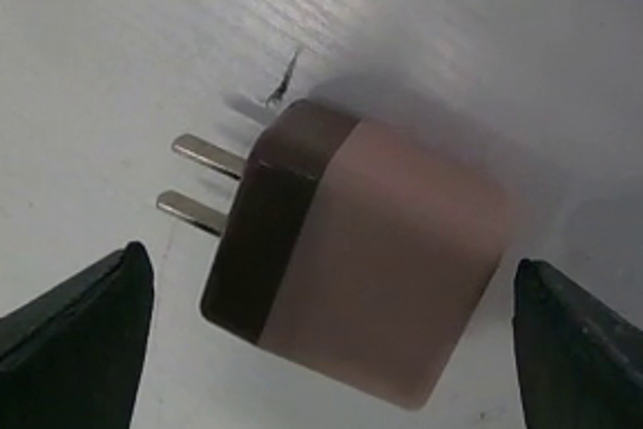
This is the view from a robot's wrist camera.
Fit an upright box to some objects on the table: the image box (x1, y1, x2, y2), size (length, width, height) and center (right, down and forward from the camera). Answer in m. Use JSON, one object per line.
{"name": "pink power adapter", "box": [156, 101, 516, 409], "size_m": [0.054, 0.040, 0.026], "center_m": [0.003, 0.003, 0.158]}

